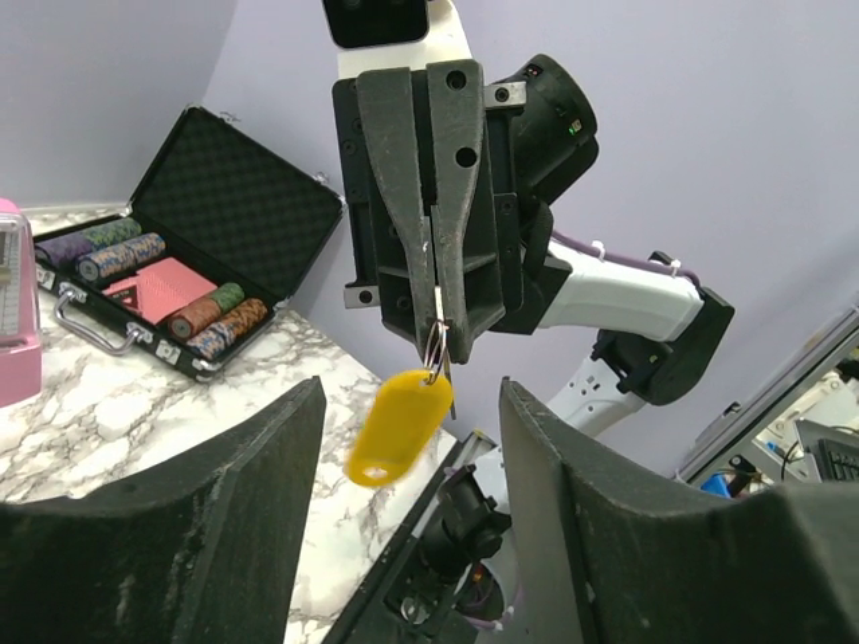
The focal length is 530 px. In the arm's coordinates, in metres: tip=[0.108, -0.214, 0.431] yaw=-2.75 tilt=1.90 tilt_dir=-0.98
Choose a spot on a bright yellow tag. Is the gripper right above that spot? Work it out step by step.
Bright yellow tag: at (396, 430)
Where the gripper would land: (410, 394)
Offset right in the image ≈ 0.000 m
Offset up in the image ≈ -0.005 m
Image right, in the arm's axes = (cos(yaw), sin(yaw)) = (cos(-2.75), sin(-2.75)) = (-0.924, -0.382)
Image up, in the arm's axes = (-sin(yaw), cos(yaw)) = (0.382, -0.924)
Move = offset right · image right + offset up · image up = 0.000 · (-0.924, -0.382) + (-0.005) · (0.382, -0.924) = (-0.002, 0.005) m
Goal = tip + move = (0.108, -0.214) + (-0.002, 0.005) = (0.106, -0.209) m
Length of the move = √((-0.002)² + 0.005²) = 0.005 m
Lined up (within 0.02 m)? 0.005 < 0.02, so yes
